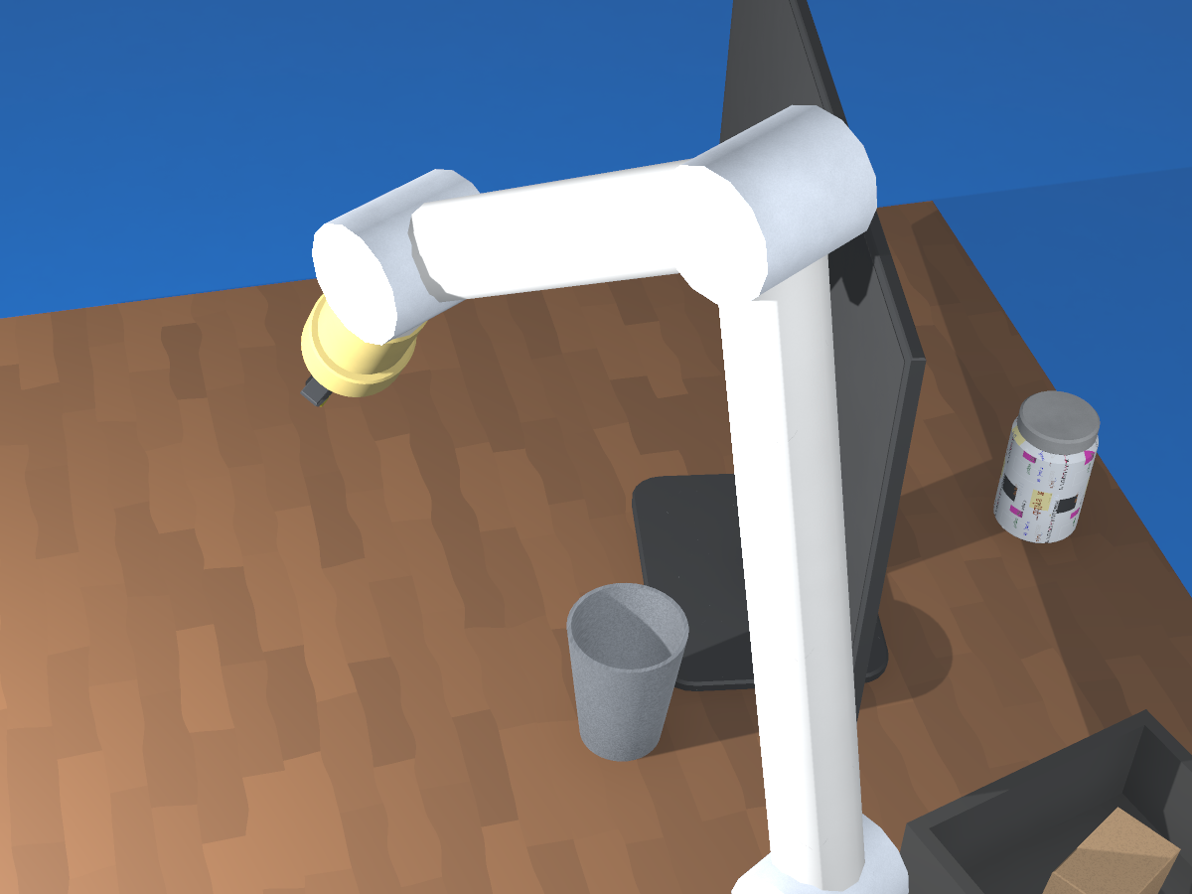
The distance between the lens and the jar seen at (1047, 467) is 5.1 feet.
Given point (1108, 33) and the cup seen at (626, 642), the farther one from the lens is point (1108, 33).
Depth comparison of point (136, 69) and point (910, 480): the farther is point (136, 69).
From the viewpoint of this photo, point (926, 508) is 5.4 feet away.
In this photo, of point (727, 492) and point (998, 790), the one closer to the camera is point (998, 790).
